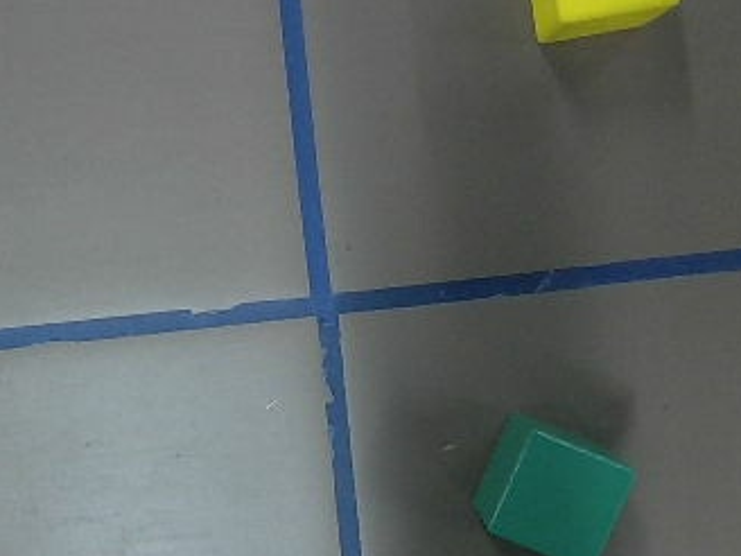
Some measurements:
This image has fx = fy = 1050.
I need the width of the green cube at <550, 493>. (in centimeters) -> It measures about 6.0 cm.
